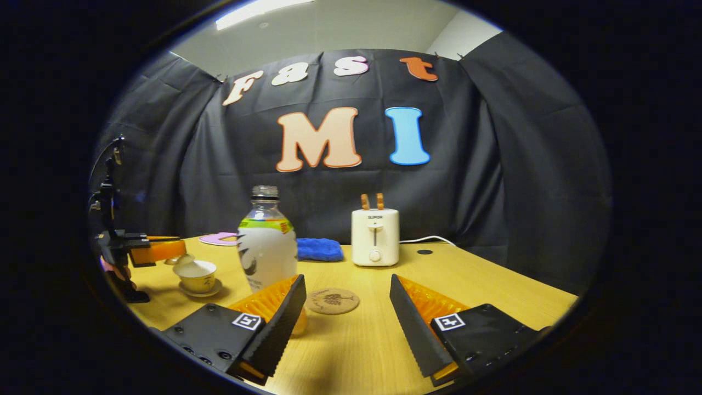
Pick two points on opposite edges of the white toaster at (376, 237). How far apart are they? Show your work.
Real span: about 13.3 cm
Opposite edges: (351, 237), (398, 237)
Span in the image = 398 - 351 = 47 px
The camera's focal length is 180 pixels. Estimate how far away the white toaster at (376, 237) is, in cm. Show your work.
Distance = focal length * real span / span in the image = 180 * 13.3 / 47 = 50.9 cm
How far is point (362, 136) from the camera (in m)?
0.727
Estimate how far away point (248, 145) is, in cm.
80.0
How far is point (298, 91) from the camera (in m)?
0.747
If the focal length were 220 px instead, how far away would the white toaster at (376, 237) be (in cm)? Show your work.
Distance = focal length * real span / span in the image = 220 * 13.3 / 47 = 62.3 cm
